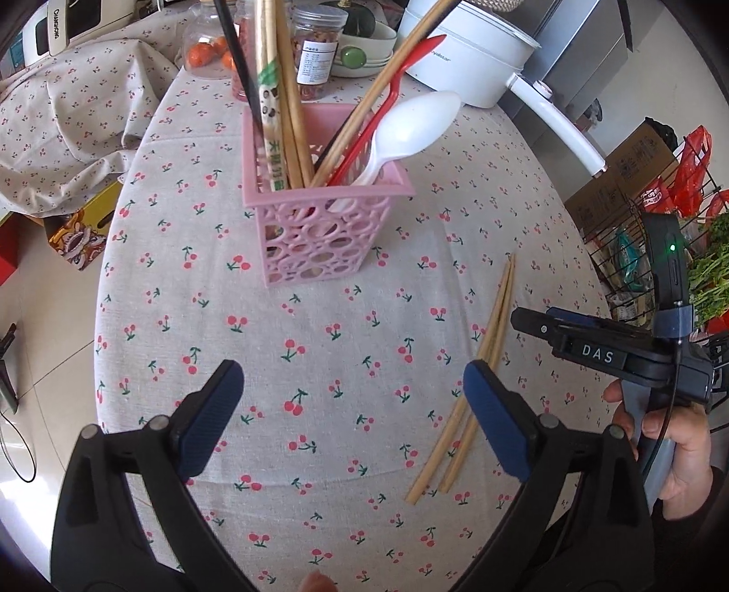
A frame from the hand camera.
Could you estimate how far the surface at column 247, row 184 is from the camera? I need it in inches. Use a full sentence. Relative to the camera, the surface at column 247, row 184 sits at a depth of 4 in.
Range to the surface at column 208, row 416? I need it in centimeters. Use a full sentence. The camera is separated from the surface at column 208, row 416 by 7 cm.
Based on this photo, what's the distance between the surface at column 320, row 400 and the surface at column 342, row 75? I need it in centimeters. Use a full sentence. The direct distance between the surface at column 320, row 400 and the surface at column 342, row 75 works out to 39 cm.
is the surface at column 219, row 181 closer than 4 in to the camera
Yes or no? No.
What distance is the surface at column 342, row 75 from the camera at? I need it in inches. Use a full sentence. From the lens, the surface at column 342, row 75 is about 12 in away.
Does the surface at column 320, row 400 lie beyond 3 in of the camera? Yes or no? Yes.
